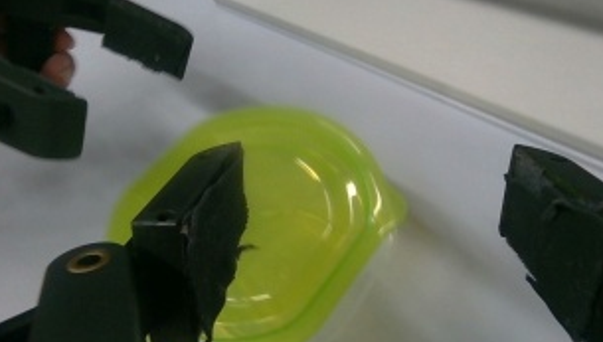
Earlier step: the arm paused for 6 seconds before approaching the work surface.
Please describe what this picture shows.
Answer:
The picture shows a container with a translucent yellow-green lid on a pale surface, with dark gripper fingers around it and part of a person's hand at the upper left.
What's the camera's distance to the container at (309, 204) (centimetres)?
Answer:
16.0cm
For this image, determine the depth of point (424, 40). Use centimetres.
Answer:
26.5cm
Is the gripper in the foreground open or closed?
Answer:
It is open.
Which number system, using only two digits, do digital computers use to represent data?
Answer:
The binary system
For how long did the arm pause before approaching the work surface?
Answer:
The arm paused for 6 seconds.
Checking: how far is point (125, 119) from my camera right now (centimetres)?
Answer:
30.9cm
